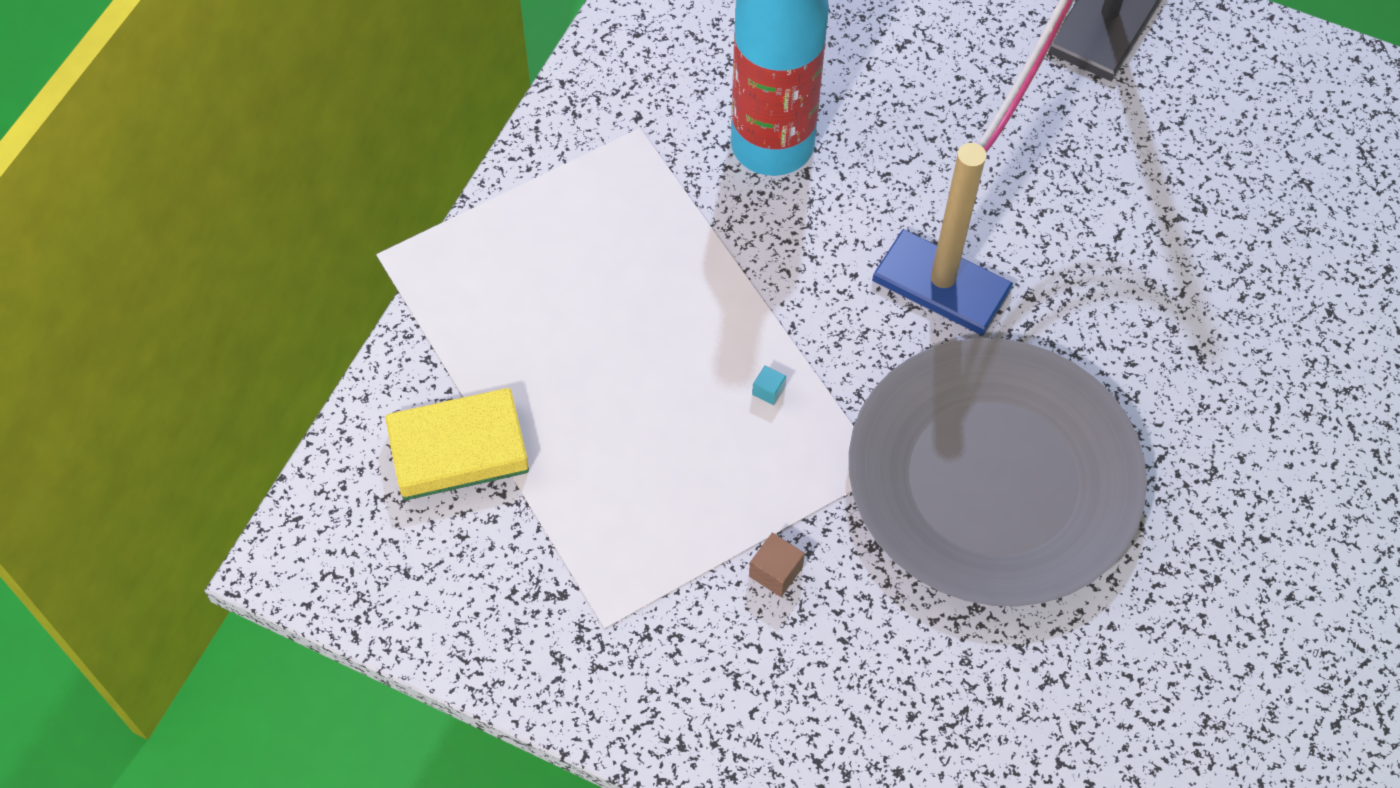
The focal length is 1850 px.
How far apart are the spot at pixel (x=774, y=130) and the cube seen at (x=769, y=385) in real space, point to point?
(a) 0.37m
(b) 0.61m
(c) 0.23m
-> c
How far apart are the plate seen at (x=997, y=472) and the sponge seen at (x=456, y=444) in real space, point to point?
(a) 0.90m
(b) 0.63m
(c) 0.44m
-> c
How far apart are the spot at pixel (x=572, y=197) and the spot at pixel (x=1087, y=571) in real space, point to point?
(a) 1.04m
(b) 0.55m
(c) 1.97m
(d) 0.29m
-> b
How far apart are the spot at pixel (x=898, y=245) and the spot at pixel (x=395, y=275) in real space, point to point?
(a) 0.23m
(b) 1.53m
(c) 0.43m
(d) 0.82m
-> c
